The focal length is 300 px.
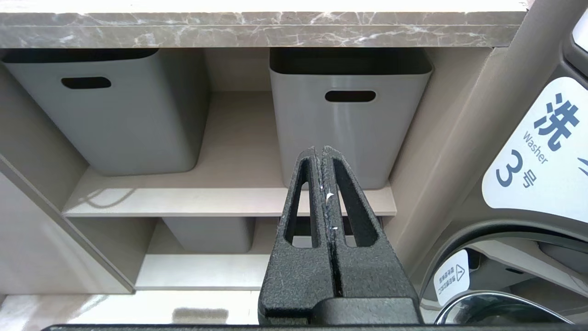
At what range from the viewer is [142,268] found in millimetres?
962

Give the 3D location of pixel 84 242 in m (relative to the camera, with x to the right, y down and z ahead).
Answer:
(-0.497, 0.184, 0.707)

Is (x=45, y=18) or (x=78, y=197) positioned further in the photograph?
(x=78, y=197)

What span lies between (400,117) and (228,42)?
1.030 ft

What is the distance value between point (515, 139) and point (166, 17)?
36.1 centimetres

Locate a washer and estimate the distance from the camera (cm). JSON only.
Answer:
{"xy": [538, 153], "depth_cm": 26.1}

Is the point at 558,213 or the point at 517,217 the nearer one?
the point at 558,213

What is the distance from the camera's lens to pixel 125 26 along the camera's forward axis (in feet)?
0.979

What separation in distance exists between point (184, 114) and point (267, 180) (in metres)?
0.228

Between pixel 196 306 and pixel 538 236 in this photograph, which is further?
pixel 196 306

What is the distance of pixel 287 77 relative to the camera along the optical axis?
0.445m

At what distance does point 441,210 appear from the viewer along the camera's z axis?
51.6 centimetres

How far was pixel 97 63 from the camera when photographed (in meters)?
0.473

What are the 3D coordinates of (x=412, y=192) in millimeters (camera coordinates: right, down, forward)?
(217, 51, 546)

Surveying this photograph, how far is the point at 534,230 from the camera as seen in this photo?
0.882ft

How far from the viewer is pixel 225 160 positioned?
73.6cm

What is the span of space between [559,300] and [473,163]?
0.209 m

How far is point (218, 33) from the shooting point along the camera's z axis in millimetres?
303
